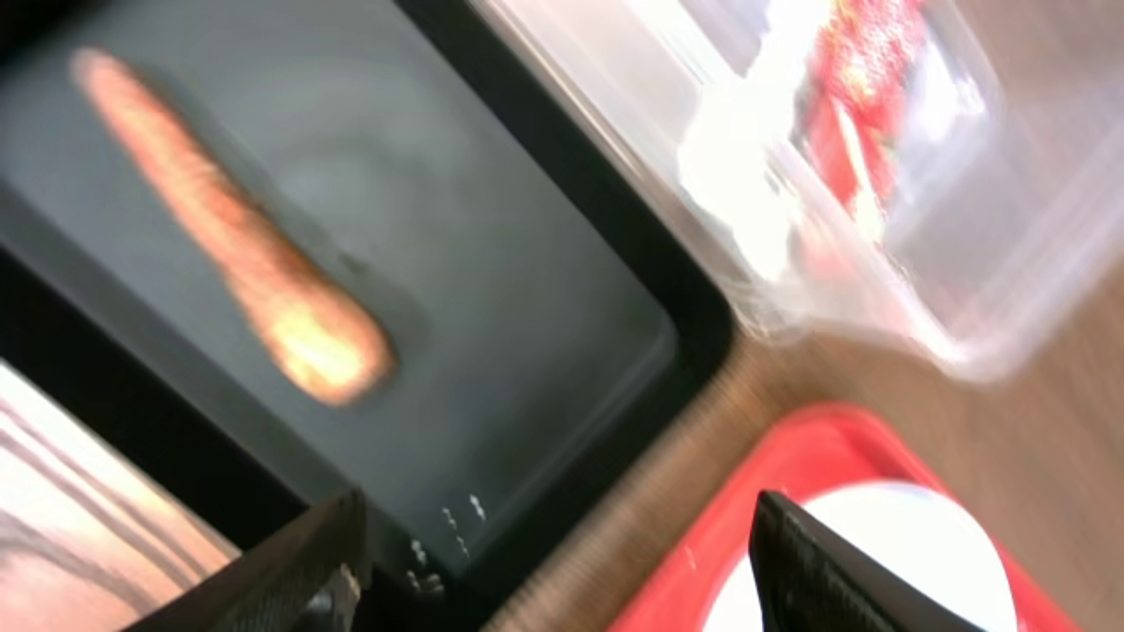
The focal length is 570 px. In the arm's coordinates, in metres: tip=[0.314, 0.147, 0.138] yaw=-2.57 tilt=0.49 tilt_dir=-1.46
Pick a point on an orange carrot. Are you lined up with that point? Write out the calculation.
Orange carrot: at (318, 332)
Where the gripper would land: (477, 388)
Offset right in the image ≈ -0.059 m
Offset up in the image ≈ 0.025 m
Image right, in the arm's axes = (cos(yaw), sin(yaw)) = (cos(-2.57), sin(-2.57)) = (-0.841, -0.541)
Image up, in the arm's axes = (-sin(yaw), cos(yaw)) = (0.541, -0.841)
Move = offset right * image right + offset up * image up = -0.059 * (-0.841, -0.541) + 0.025 * (0.541, -0.841) = (0.063, 0.011) m
Goal = tip + move = (0.314, 0.147) + (0.063, 0.011) = (0.377, 0.158) m
Distance to move = sqrt(0.063^2 + 0.011^2) = 0.064 m
Lined up (within 0.02 m)? 0.064 >= 0.02, so no
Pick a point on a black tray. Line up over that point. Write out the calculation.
Black tray: at (559, 334)
Where the gripper would land: (477, 388)
Offset right in the image ≈ 0.035 m
Offset up in the image ≈ 0.023 m
Image right, in the arm's axes = (cos(yaw), sin(yaw)) = (cos(-2.57), sin(-2.57)) = (-0.841, -0.541)
Image up, in the arm's axes = (-sin(yaw), cos(yaw)) = (0.541, -0.841)
Move = offset right * image right + offset up * image up = 0.035 * (-0.841, -0.541) + 0.023 * (0.541, -0.841) = (-0.017, -0.038) m
Goal = tip + move = (0.314, 0.147) + (-0.017, -0.038) = (0.297, 0.109) m
Distance to move = sqrt((-0.017)^2 + (-0.038)^2) = 0.042 m
Lined up before the move (within 0.02 m)? 0.042 >= 0.02, so no
